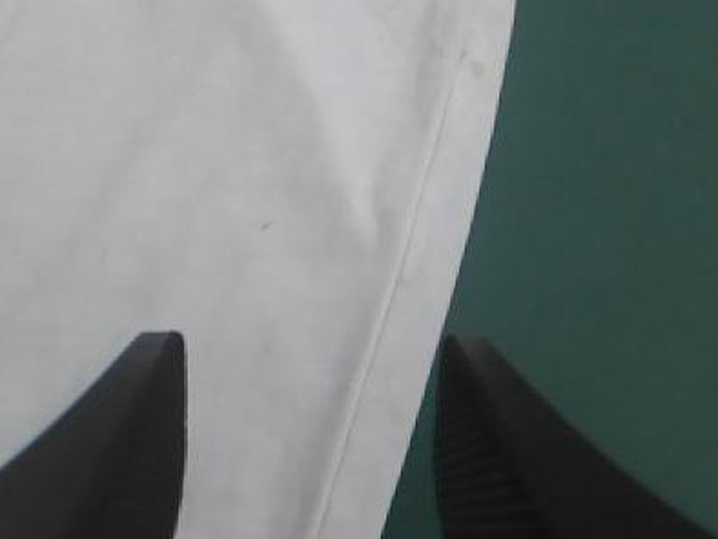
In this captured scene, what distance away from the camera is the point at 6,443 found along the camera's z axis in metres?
0.284

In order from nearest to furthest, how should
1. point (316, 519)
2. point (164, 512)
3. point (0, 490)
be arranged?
point (0, 490)
point (164, 512)
point (316, 519)

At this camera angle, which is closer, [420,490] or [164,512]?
[164,512]

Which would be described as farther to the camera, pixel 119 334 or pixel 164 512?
pixel 119 334

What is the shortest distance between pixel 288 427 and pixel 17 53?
0.524 feet

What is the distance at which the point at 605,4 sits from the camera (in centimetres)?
31.4

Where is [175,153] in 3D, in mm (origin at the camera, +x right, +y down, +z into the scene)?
(-62, -39, 300)

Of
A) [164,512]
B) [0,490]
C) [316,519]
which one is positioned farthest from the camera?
[316,519]

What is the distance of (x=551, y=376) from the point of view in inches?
11.54

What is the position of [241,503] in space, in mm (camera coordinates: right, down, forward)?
(-36, 70, 283)

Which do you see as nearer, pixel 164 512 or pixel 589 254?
pixel 164 512

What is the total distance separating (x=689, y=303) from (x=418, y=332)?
0.086 meters

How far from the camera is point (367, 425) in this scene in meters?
0.287

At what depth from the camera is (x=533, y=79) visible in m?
0.309

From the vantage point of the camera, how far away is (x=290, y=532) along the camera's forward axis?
0.926 ft

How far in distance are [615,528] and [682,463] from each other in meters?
0.225

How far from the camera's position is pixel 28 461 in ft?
0.284

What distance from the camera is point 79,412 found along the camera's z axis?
3.76 inches

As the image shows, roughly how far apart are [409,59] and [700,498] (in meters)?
0.163

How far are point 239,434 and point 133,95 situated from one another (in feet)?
0.392

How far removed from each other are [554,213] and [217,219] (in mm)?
111

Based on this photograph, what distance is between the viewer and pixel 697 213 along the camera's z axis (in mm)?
302

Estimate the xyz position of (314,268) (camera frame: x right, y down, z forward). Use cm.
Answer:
(-1.5, 0.0, 29.4)
